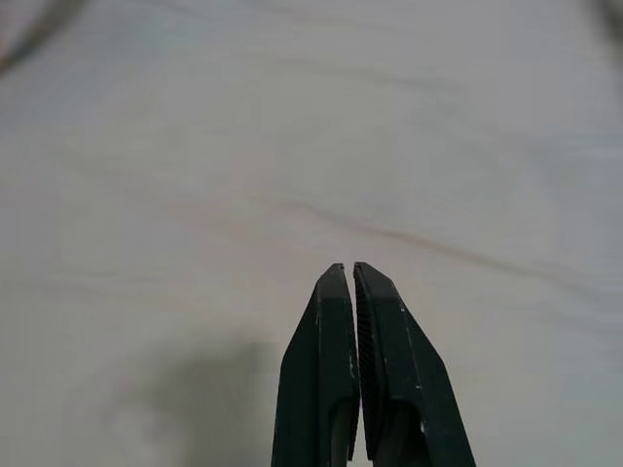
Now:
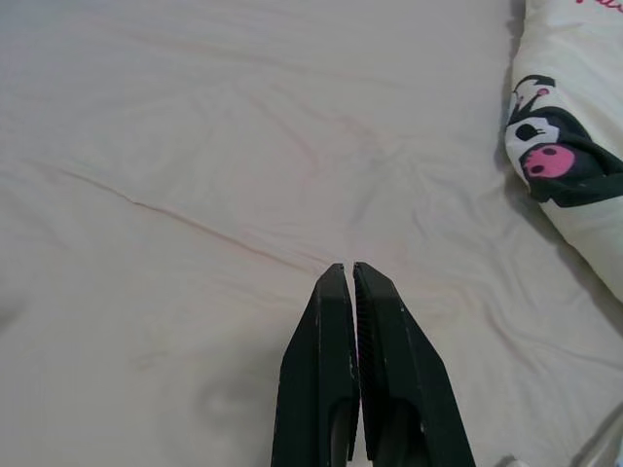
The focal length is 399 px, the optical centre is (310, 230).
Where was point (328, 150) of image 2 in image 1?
[517, 177]
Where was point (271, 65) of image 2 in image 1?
[420, 94]
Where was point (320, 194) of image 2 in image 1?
[532, 222]
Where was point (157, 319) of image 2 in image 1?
hidden
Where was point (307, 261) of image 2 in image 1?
[554, 291]
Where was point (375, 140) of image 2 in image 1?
[554, 163]
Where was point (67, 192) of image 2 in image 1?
[289, 246]
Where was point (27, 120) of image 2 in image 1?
[210, 172]
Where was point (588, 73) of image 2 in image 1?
out of view
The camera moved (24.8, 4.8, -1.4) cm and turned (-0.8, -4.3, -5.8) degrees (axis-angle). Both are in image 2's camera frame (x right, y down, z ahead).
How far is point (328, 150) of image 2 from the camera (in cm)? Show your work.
Same point in image 1: (517, 177)
Lens distortion: small
Without the rotation = (517, 177) rotated by (0.8, 4.3, 5.8) degrees = (562, 193)
Disparity in x = 562 − 328 = 234 px
Pixels from centre = 562 − 310 = 252 px
Depth = (focal length × move right − pixels from centre × move ahead) ÷ disparity = (399 × 24.8 − 252 × (-1.4)) ÷ 234 = (9895.2 − (-352.8)) ÷ 234 = 10248 ÷ 234 = 43.8 cm
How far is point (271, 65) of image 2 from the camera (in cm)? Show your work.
Same point in image 1: (420, 94)
Lens distortion: small
Without the rotation = (420, 94) rotated by (0.8, 4.3, 5.8) degrees = (468, 98)
Disparity in x = 468 − 271 = 197 px
Pixels from centre = 468 − 310 = 158 px
Depth = (focal length × move right − pixels from centre × move ahead) ÷ disparity = (399 × 24.8 − 158 × (-1.4)) ÷ 197 = (9895.2 − (-221.2)) ÷ 197 = 10116.4 ÷ 197 = 51.4 cm
